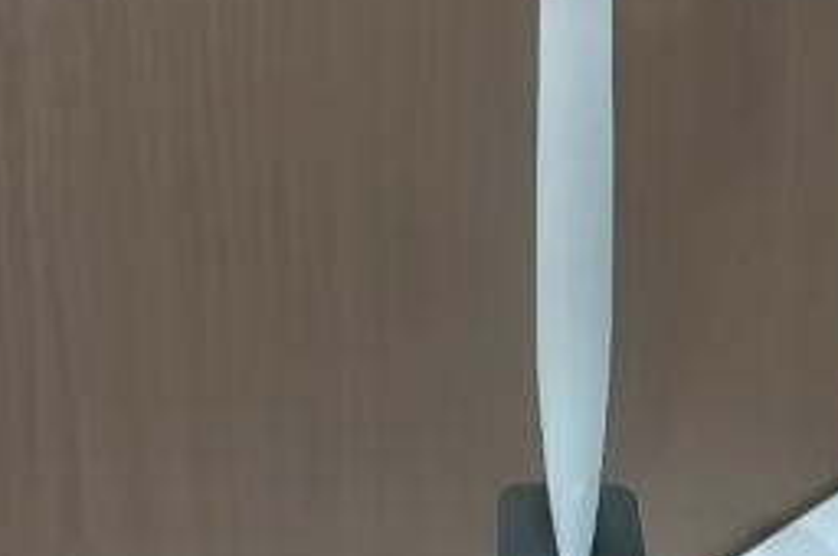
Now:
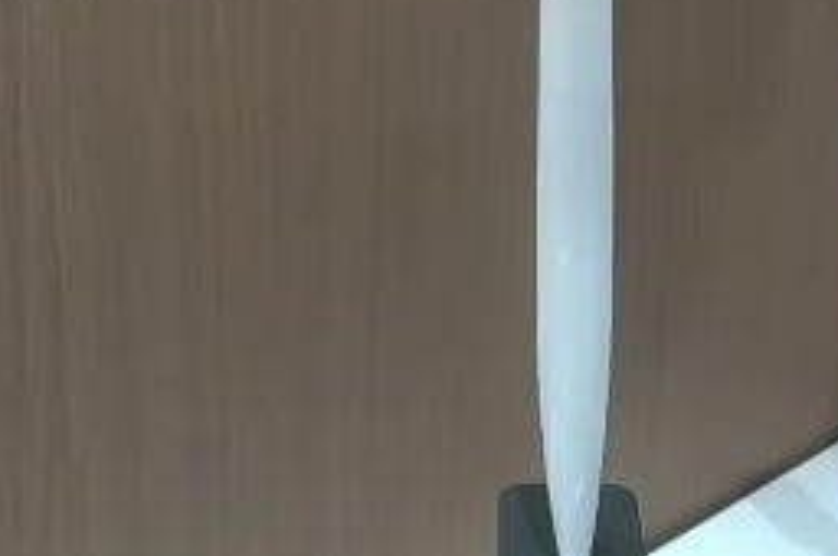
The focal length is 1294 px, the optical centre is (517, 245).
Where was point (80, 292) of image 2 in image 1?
[89, 382]
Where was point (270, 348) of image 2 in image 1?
[277, 425]
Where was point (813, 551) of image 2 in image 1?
out of view
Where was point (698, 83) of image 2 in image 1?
[694, 140]
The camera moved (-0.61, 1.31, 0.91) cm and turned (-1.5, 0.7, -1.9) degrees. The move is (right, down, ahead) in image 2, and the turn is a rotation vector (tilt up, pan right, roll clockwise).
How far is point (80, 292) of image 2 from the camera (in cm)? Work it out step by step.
In image 1: (89, 382)
Lens distortion: small
Without the rotation = (89, 382) rotated by (1.5, -0.7, 1.9) degrees = (69, 334)
Parallax in y = 334 - 292 = 42 px
Pixels from centre = 334 - 245 = 89 px
Depth = (focal length * move down - pixels from centre * move ahead) / parallax = (1294 * 1.31 - 89 * 0.91) / 42 = (1695.14 - 80.99) / 42 = 1614.15 / 42 = 38.4 cm
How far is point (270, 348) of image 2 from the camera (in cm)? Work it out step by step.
In image 1: (277, 425)
Lens distortion: small
Without the rotation = (277, 425) rotated by (1.5, -0.7, 1.9) degrees = (256, 383)
Parallax in y = 383 - 348 = 35 px
Pixels from centre = 383 - 245 = 138 px
Depth = (focal length * move down - pixels from centre * move ahead) / parallax = (1294 * 1.31 - 138 * 0.91) / 35 = (1695.14 - 125.58) / 35 = 1569.56 / 35 = 44.8 cm
